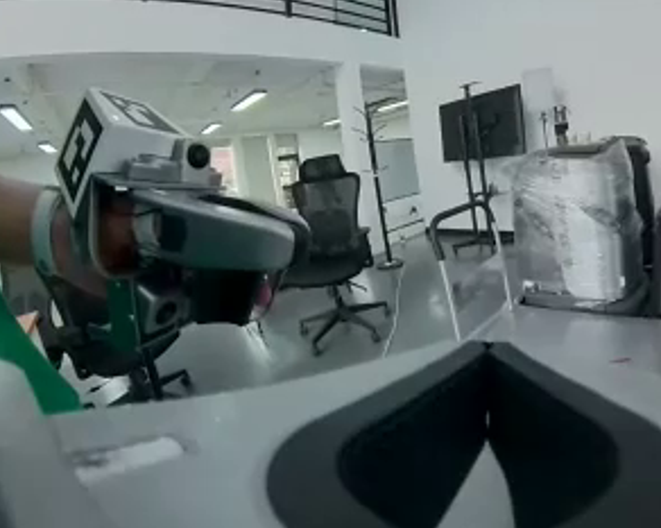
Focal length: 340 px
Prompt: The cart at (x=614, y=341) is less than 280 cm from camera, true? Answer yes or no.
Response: Yes

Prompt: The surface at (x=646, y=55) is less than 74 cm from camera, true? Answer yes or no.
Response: No

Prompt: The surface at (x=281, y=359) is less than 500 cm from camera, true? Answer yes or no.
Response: Yes

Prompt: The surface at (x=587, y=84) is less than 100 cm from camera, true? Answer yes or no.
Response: No

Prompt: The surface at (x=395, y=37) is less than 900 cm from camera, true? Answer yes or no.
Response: Yes

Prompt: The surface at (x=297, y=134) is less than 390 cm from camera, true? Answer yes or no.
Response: No

